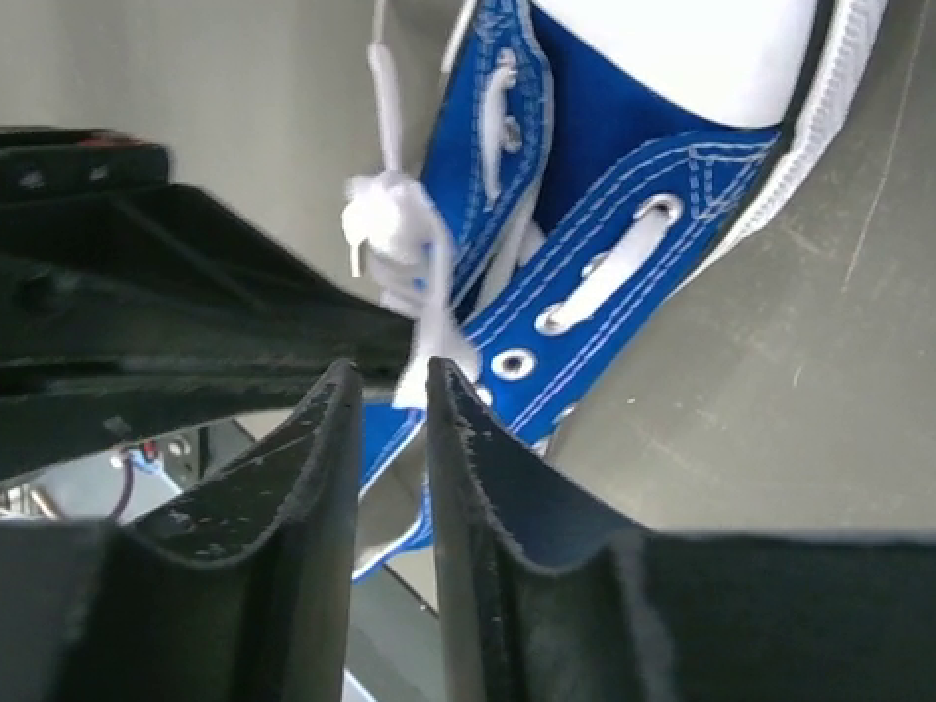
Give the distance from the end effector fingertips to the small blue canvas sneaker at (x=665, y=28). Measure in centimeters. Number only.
8.4

